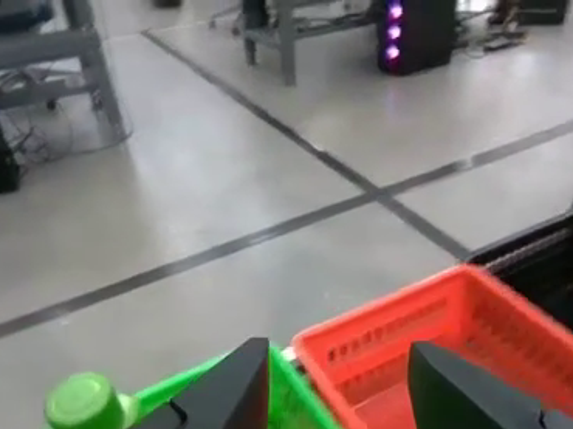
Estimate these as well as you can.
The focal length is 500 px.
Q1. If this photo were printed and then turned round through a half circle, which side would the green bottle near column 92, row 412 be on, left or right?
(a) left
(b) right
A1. (b)

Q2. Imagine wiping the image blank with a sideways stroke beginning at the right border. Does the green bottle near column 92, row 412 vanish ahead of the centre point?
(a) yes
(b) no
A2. (b)

